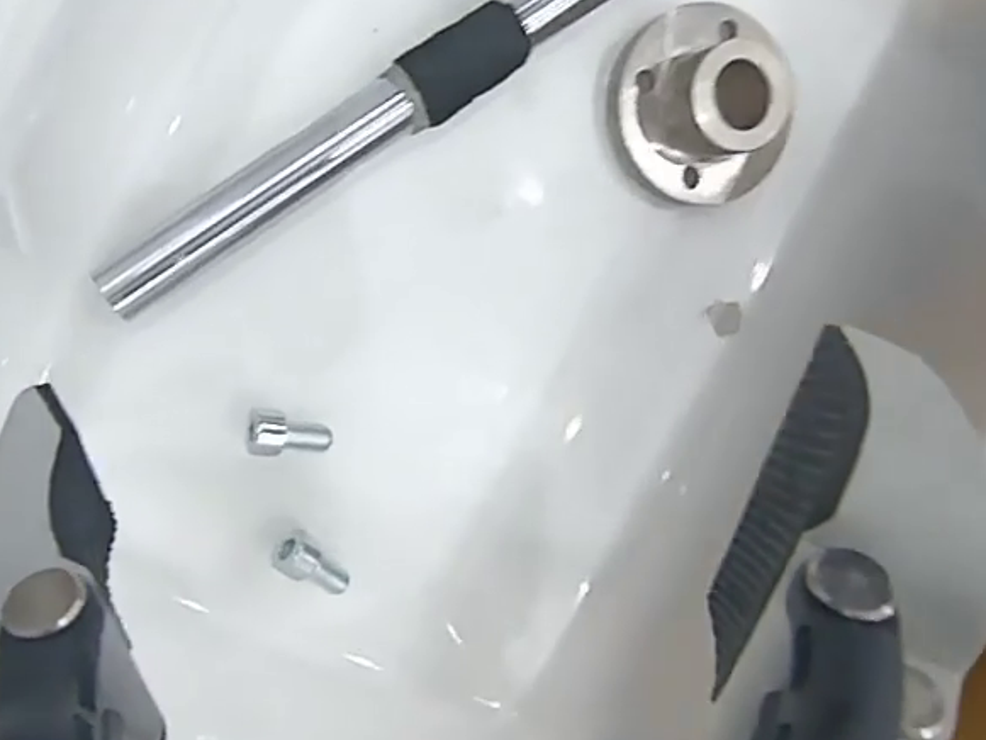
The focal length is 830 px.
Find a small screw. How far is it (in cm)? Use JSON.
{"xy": [272, 435], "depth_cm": 22.0}
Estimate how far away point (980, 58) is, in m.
0.207
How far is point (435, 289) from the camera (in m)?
0.230
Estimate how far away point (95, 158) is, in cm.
20.3
